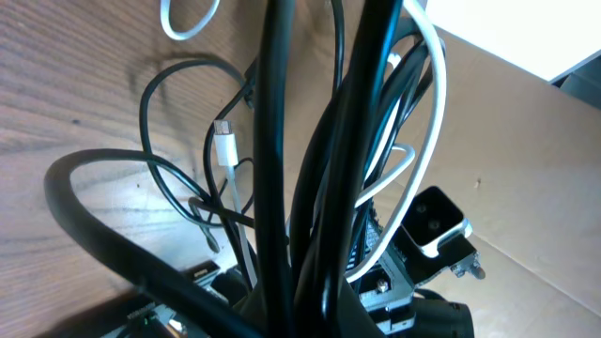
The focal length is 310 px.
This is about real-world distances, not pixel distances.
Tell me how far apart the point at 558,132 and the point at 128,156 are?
907mm

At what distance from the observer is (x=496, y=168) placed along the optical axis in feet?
2.490

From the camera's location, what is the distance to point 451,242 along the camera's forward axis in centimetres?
21.5

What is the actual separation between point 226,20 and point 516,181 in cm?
79.1

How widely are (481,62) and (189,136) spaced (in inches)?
31.33

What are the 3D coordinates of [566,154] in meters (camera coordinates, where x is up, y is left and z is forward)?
(0.036, -0.632, 0.723)

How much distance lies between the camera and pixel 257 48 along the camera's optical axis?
0.290 m

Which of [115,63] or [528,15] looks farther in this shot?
[528,15]

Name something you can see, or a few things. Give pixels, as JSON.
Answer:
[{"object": "white plug", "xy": [225, 148]}, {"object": "white cable", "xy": [438, 103]}]

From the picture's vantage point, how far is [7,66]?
0.140 metres

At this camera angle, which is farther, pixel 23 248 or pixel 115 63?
pixel 23 248

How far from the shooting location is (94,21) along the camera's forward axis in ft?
0.519

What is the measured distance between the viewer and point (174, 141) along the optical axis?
0.270 m

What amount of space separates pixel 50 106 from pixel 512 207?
88.5 cm

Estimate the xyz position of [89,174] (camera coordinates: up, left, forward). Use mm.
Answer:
(-3, 151, 214)

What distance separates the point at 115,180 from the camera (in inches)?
9.39

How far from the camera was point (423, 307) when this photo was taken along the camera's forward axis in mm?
249

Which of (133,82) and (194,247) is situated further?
(194,247)
